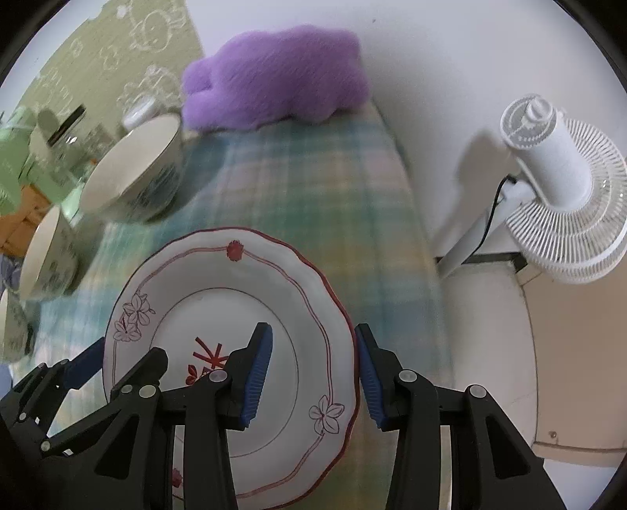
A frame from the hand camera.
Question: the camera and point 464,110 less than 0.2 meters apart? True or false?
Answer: False

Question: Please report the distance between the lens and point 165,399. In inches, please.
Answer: Maybe 2.5 inches.

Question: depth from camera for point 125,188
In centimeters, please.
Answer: 13.1 centimeters.

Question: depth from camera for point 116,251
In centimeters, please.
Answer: That's 19.6 centimeters.

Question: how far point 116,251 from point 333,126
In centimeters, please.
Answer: roughly 27.0 centimeters

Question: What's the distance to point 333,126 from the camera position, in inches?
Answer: 9.0 inches from the camera.

